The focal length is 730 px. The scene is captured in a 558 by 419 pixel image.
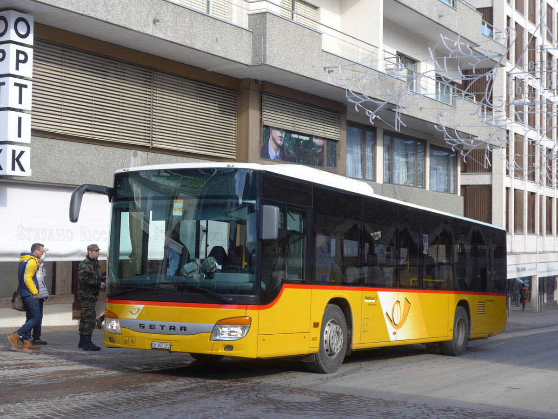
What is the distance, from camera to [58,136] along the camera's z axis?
15648 millimetres

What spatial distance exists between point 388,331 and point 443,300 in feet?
9.42

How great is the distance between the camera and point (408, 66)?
27047mm

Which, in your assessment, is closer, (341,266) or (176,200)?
(176,200)

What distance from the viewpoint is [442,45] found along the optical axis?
3016 centimetres

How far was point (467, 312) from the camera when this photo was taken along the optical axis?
1636cm

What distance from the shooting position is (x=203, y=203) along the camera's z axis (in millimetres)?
9305

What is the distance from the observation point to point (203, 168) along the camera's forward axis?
9469mm

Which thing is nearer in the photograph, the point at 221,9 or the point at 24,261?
the point at 24,261

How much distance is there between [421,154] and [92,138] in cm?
1692

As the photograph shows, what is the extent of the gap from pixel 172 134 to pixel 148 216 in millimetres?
8905

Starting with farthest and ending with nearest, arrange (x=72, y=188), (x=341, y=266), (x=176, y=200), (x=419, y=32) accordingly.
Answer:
(x=419, y=32) > (x=72, y=188) > (x=341, y=266) > (x=176, y=200)

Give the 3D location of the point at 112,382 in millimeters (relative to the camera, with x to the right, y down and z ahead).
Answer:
(-2100, 2182, 9141)

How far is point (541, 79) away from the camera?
1577cm

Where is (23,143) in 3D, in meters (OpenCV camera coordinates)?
(-5.04, -1.31, 14.33)

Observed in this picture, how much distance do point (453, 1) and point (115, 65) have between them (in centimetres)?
1735

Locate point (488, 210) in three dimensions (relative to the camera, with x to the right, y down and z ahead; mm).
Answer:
(12359, 69, 42906)

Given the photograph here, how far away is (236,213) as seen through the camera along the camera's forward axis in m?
9.16

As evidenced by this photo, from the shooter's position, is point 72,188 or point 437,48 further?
point 437,48

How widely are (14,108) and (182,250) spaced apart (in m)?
6.74

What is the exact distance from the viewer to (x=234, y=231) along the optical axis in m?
9.13

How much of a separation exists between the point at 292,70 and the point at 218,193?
10929mm

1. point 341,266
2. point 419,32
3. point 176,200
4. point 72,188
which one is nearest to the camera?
point 176,200
